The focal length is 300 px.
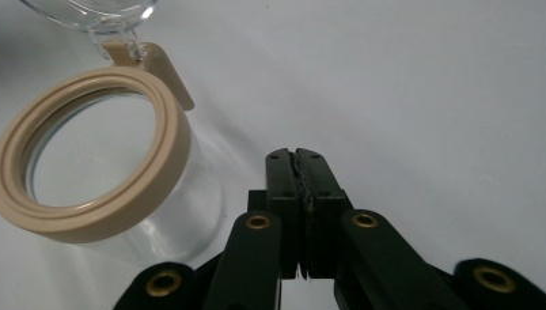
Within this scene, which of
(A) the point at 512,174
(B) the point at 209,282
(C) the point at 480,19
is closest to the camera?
(B) the point at 209,282

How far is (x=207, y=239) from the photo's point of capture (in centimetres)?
18.8

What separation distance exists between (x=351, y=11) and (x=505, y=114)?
157 millimetres

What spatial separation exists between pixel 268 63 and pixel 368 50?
87mm

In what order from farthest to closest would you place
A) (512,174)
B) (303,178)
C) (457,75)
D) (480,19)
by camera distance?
(480,19) > (457,75) > (512,174) > (303,178)

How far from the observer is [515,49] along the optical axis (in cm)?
24.4

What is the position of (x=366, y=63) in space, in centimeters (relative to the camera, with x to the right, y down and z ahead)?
(7.8, -7.7, 24.8)

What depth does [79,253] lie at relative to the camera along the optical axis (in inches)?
7.48

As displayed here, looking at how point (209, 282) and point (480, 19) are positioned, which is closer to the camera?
point (209, 282)

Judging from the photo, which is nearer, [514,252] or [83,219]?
[83,219]

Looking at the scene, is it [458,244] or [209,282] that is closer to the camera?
[209,282]

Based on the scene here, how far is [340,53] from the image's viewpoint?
0.837 ft

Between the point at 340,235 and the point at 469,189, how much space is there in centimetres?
16.3

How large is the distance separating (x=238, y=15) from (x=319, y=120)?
146 mm

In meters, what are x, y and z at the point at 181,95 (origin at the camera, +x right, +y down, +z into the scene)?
(-0.058, -0.037, 0.185)

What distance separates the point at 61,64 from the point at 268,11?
0.671ft

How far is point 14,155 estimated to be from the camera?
124 millimetres

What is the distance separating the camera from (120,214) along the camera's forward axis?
0.110 m

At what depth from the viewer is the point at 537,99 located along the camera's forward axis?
0.220 meters

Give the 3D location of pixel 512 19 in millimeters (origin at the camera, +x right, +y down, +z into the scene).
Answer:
(210, -119, 261)

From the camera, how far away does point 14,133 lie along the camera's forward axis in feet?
0.422

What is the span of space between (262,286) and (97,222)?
84 mm

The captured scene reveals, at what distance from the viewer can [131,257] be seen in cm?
18.3
